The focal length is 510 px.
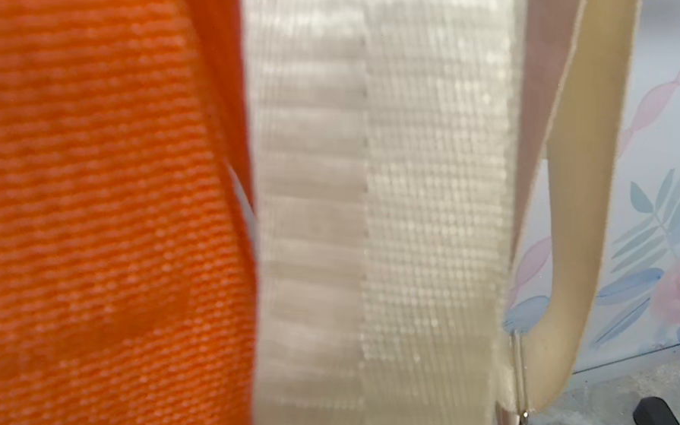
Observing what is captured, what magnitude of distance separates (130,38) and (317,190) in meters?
0.026

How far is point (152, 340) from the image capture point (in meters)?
0.073

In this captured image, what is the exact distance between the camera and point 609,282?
18.34 inches

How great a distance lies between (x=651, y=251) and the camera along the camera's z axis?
0.455 meters

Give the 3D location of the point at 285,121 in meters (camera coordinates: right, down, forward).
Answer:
(-0.005, -0.009, 0.059)

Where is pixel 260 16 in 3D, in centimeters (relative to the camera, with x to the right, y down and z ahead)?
(-0.7, -1.9, 5.8)

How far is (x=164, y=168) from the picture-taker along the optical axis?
0.069 meters

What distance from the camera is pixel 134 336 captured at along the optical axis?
0.073m

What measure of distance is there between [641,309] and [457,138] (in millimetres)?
557

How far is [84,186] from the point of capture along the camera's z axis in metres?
0.067

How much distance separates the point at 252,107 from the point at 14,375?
0.042 metres

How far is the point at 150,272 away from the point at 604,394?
0.537 meters

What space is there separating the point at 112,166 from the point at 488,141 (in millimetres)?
43

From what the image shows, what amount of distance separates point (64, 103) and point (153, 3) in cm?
1.4

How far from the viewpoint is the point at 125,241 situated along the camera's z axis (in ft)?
0.228

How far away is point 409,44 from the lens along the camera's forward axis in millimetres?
54

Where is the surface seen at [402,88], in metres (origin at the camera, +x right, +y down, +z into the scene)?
(0.007, -0.012, 0.055)

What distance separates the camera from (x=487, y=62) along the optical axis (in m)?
0.051
